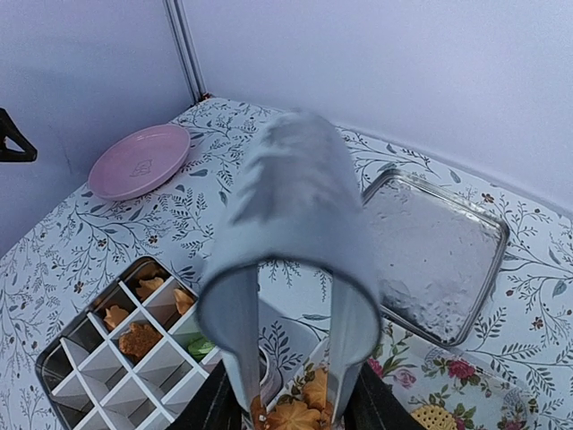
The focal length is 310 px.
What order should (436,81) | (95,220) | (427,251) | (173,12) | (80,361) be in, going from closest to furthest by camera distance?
1. (80,361)
2. (427,251)
3. (436,81)
4. (95,220)
5. (173,12)

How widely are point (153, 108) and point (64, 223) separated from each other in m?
0.336

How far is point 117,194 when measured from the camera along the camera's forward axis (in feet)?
1.390

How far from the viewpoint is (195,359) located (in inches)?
8.56

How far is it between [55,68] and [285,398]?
630 millimetres

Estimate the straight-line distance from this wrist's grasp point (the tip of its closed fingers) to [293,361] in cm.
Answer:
17.7

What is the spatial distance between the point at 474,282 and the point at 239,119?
0.479 m

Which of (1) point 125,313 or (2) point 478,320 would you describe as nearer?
(2) point 478,320

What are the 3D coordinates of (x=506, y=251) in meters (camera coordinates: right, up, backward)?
(0.254, -0.045, -0.290)

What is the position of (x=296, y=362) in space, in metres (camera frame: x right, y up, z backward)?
(0.008, -0.133, -0.250)

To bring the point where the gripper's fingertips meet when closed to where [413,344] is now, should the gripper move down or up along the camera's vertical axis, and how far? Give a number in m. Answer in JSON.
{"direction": "down", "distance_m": 0.066}

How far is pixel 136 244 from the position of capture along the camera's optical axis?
373 mm

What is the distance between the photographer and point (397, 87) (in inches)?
15.93

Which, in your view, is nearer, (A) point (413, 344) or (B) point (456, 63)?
(A) point (413, 344)

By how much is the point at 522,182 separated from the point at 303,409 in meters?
0.417

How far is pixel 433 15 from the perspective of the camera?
0.300m

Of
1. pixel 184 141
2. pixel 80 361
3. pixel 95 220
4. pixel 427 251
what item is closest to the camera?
pixel 80 361

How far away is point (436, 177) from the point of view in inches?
15.25

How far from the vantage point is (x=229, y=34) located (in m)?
0.529

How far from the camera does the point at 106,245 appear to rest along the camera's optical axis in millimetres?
379

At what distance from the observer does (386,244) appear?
323mm

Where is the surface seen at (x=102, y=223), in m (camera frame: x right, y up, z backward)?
(-0.285, -0.016, -0.411)

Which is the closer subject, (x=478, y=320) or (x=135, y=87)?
(x=478, y=320)

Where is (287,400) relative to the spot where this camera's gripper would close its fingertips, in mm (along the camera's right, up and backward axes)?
(-1, -101, -124)

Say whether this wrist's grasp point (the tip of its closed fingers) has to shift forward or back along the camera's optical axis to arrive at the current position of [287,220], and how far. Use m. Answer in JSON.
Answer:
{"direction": "back", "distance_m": 0.038}

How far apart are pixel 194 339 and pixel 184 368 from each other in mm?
31

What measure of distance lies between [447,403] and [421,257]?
0.155m
